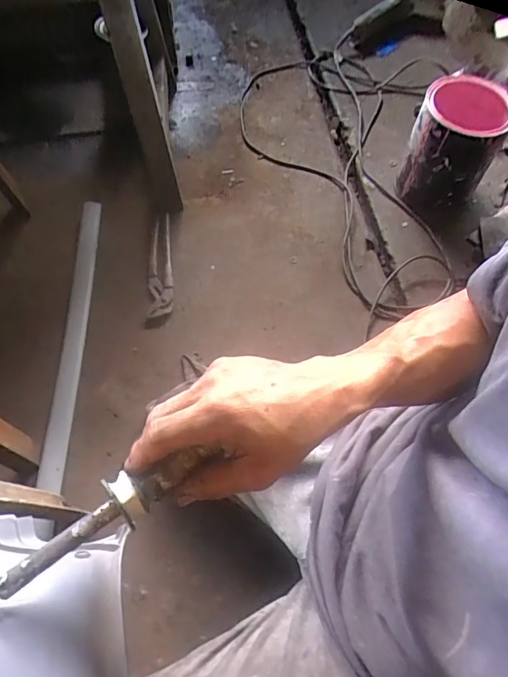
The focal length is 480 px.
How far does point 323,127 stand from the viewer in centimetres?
112.3

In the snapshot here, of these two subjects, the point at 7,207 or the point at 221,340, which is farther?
the point at 7,207

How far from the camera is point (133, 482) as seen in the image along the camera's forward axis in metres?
0.30

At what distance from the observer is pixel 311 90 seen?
1.17m

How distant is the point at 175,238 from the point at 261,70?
57.4 centimetres

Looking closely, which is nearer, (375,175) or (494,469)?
(494,469)

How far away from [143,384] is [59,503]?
0.22m

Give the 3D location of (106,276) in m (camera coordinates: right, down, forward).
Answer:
(-0.267, -0.111, 0.871)

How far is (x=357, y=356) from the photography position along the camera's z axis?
0.35 metres

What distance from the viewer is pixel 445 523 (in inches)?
12.55

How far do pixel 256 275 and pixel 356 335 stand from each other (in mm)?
219

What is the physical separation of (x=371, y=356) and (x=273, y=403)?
9.9 cm

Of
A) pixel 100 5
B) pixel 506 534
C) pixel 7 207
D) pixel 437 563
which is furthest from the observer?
pixel 7 207

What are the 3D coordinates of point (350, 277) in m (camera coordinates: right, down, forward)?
(0.182, -0.114, 0.909)

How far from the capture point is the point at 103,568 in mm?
330

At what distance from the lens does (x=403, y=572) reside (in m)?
0.37

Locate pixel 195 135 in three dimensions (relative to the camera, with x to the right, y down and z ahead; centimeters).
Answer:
(-13.2, -45.9, 109.0)

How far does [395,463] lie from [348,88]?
1018 mm

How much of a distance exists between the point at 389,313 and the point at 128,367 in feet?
1.55

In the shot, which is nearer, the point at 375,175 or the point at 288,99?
the point at 375,175

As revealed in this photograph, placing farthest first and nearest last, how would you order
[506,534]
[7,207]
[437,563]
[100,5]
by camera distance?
[7,207] > [100,5] > [437,563] > [506,534]

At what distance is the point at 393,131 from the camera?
1.07 meters

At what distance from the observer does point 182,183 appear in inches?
39.83
